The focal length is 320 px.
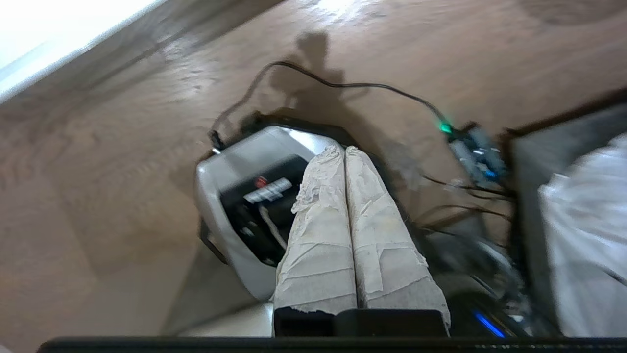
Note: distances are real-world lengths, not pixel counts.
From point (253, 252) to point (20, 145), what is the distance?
2.942 ft

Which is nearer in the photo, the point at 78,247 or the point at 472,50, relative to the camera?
the point at 472,50

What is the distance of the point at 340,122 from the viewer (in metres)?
0.990

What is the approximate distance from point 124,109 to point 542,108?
129.8cm

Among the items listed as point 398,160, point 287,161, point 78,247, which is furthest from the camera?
point 78,247

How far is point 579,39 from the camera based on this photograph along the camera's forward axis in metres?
0.846

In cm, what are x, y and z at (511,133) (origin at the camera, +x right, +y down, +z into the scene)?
(62.2, -14.3, 99.6)

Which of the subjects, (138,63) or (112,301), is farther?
(112,301)

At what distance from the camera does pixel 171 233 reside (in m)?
1.239

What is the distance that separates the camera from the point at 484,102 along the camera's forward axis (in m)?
0.948

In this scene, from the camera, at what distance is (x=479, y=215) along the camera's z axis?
1.145 m

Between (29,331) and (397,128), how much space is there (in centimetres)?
200.0

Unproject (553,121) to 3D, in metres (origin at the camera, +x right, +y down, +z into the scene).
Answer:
(0.731, -0.177, 0.963)

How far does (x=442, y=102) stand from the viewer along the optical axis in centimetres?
94.9

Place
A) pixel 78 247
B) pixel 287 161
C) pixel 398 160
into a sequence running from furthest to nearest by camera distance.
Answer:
pixel 78 247 → pixel 398 160 → pixel 287 161

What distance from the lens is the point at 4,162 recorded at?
3.603 ft

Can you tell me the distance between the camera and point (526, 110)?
95.8 centimetres

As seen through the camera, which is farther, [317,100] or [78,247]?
[78,247]

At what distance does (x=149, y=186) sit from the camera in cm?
113.4

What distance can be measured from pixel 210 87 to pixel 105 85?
12.97 inches

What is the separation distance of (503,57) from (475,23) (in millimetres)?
130

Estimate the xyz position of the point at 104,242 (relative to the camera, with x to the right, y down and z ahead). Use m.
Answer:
(-0.873, 0.264, 1.281)

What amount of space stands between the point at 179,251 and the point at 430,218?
0.993 meters
